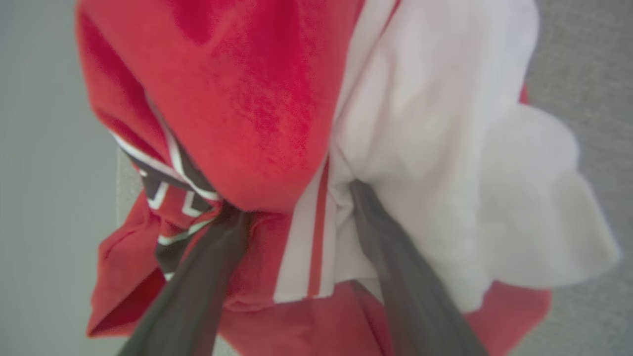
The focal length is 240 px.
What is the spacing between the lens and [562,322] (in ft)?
0.301

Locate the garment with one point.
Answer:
(257, 99)

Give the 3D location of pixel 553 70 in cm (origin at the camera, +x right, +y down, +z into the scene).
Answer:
(7.3, -3.0, 7.0)

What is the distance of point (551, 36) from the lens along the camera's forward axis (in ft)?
0.227

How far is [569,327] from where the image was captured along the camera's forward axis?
0.300 ft

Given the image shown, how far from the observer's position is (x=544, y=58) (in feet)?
0.230

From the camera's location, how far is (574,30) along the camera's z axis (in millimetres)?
69

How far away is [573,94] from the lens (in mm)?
72

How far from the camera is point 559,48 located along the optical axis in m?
0.070

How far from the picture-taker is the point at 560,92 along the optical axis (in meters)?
0.071
